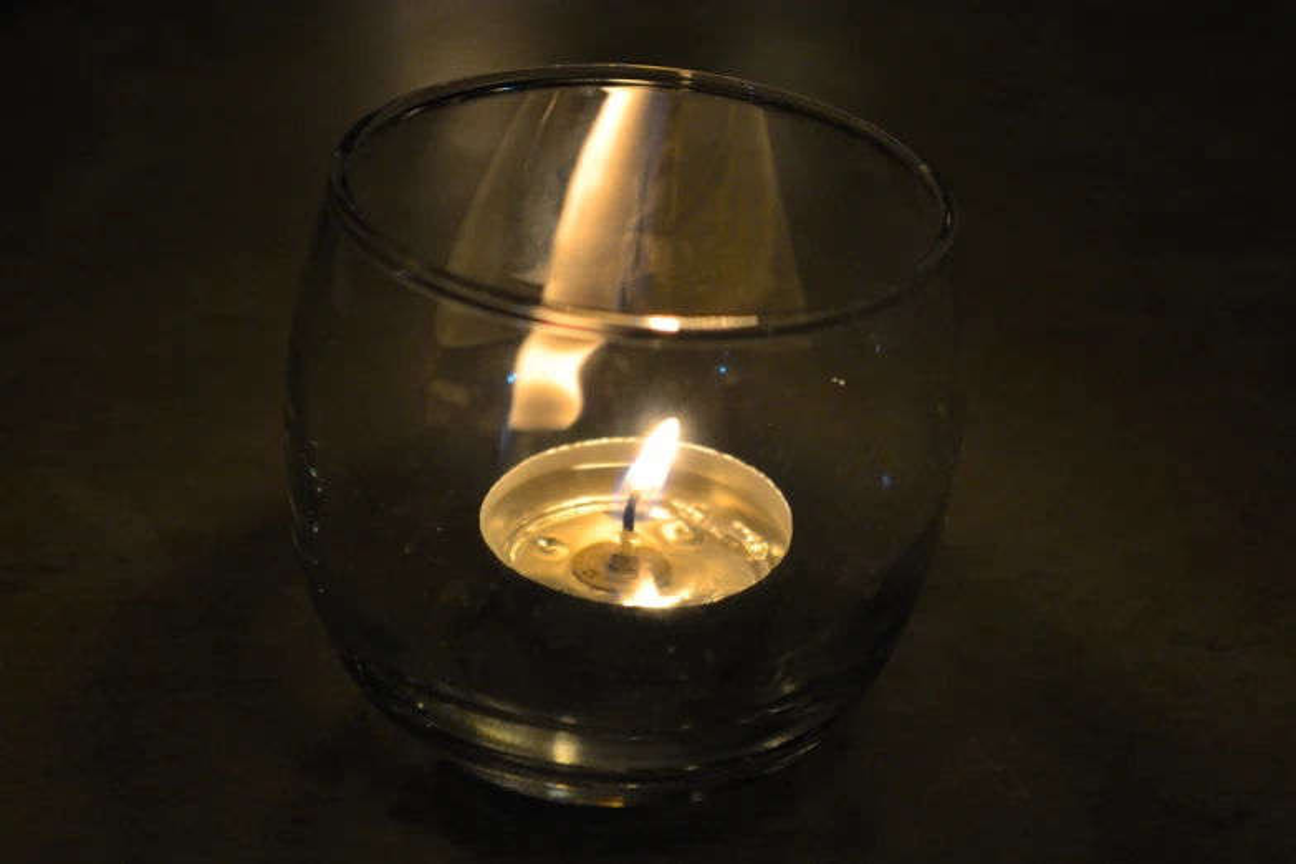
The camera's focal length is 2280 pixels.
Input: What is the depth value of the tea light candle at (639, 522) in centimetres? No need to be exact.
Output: 30
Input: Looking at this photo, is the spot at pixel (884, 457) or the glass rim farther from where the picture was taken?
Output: spot at pixel (884, 457)
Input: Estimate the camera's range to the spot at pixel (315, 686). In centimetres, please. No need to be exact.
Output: 28
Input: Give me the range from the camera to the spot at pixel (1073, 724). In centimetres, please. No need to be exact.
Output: 28
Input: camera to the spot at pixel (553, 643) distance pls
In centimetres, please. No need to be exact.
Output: 26
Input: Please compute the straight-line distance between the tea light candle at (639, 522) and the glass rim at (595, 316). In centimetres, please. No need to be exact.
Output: 7
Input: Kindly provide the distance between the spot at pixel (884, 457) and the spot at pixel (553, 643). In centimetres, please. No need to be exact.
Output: 5
